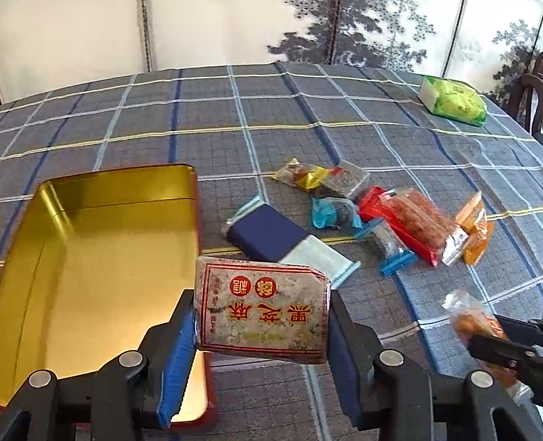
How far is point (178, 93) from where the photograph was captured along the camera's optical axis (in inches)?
20.91

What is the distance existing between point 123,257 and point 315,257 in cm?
18.0

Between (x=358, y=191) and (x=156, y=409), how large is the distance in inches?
12.77

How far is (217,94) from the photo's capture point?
1.744 feet

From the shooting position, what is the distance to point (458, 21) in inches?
31.03

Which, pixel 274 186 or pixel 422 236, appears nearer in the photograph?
pixel 422 236

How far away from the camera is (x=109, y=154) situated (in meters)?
0.390

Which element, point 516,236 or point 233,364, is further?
point 516,236

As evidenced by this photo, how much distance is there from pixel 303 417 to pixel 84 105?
0.596 meters

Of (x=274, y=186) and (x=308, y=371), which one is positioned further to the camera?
(x=274, y=186)

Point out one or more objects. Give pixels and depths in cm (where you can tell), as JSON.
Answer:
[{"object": "blue-and-white packet", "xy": [290, 241], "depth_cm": 29.1}, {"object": "open gold-lined red toffee tin", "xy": [94, 269], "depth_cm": 26.6}, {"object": "green packet", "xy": [452, 101], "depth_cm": 52.4}, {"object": "red-and-clear packet", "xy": [414, 223]}, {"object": "plaid-clothed round table", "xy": [212, 125], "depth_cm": 45.3}, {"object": "grey sesame-cake packet", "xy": [261, 310], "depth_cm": 10.4}]

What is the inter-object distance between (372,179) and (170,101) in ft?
1.186

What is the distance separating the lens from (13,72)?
597 mm

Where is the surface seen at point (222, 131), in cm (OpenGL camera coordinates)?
(-7.0, 12.9, -44.3)

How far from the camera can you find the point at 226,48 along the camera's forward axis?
0.740 metres

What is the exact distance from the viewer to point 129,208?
320 millimetres

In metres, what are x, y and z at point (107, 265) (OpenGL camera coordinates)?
(-0.155, -0.043, -0.271)

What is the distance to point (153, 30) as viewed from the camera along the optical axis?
655mm
